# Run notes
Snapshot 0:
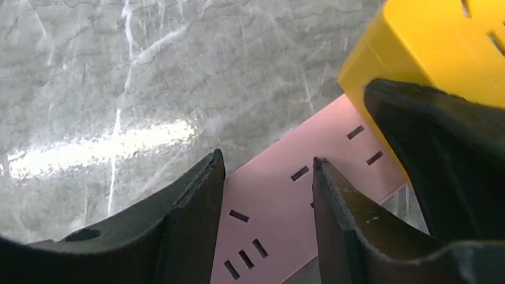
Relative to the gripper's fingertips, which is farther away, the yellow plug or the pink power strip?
yellow plug
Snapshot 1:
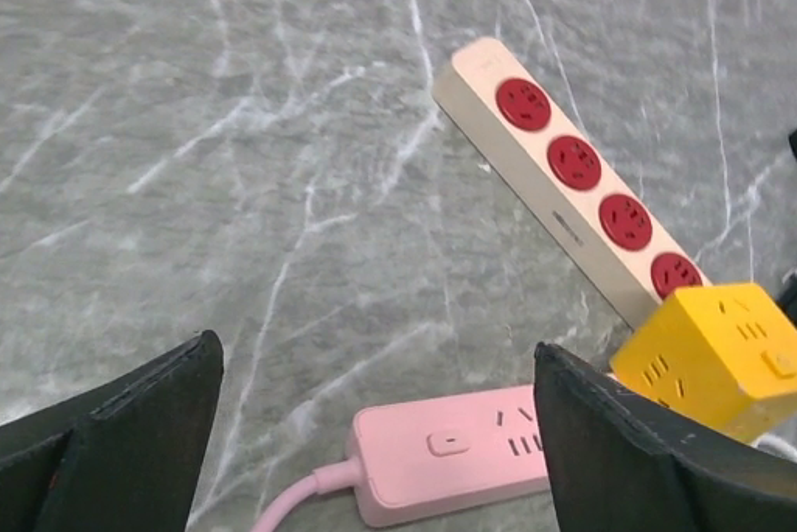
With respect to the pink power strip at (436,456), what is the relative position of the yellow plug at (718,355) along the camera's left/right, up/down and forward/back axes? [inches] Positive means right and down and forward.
(4.7, -1.6, 0.2)
